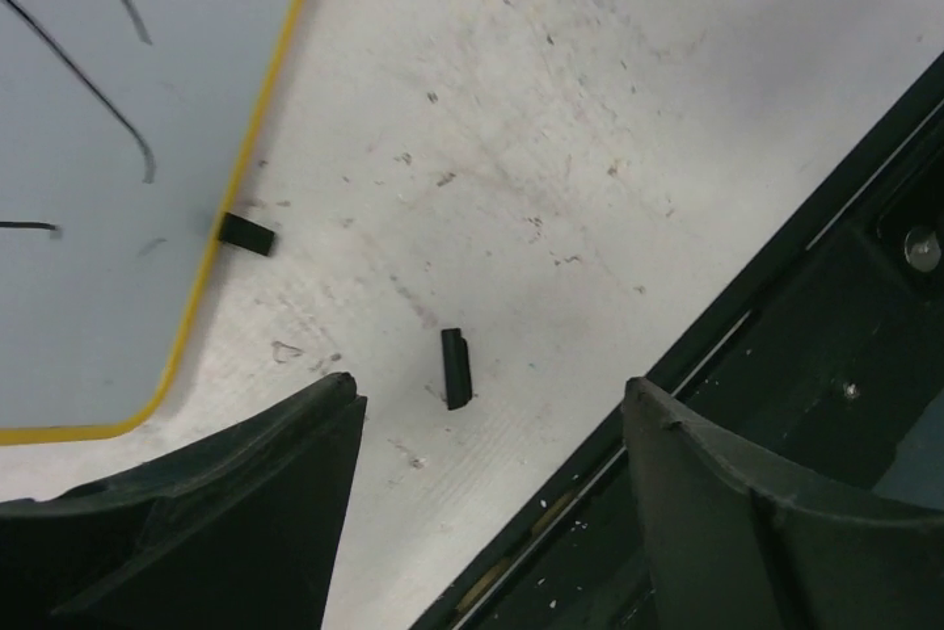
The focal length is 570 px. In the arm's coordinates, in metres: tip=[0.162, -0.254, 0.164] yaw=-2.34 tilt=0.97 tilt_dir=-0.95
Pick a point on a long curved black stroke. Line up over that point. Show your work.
Long curved black stroke: at (50, 42)
Where the gripper would land: (428, 372)
Error right in the image ≈ -0.128 m
Error up in the image ≈ 0.104 m
Image right, in the arm's axes = (cos(yaw), sin(yaw)) = (cos(-2.34), sin(-2.34)) = (-0.696, -0.718)
Image up, in the arm's axes = (-sin(yaw), cos(yaw)) = (0.718, -0.696)
Move = error right * image right + error up * image up = -0.128 * (-0.696, -0.718) + 0.104 * (0.718, -0.696) = (0.164, 0.020) m
Target = tip + move = (0.162, -0.254) + (0.164, 0.020) = (0.326, -0.234) m
Length of the move = sqrt(0.164^2 + 0.020^2) = 0.165 m
Lined up before moving (within 0.02 m)? 0.165 >= 0.02, so no
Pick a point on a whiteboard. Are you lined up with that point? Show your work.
Whiteboard: at (112, 92)
Where the gripper would land: (428, 372)
Error right in the image ≈ -0.120 m
Error up in the image ≈ 0.100 m
Image right, in the arm's axes = (cos(yaw), sin(yaw)) = (cos(-2.34), sin(-2.34)) = (-0.696, -0.718)
Image up, in the arm's axes = (-sin(yaw), cos(yaw)) = (0.718, -0.696)
Move = error right * image right + error up * image up = -0.120 * (-0.696, -0.718) + 0.100 * (0.718, -0.696) = (0.155, 0.017) m
Target = tip + move = (0.162, -0.254) + (0.155, 0.017) = (0.317, -0.237) m
Length of the move = sqrt(0.155^2 + 0.017^2) = 0.156 m
Lined up (within 0.02 m)? 0.156 >= 0.02, so no
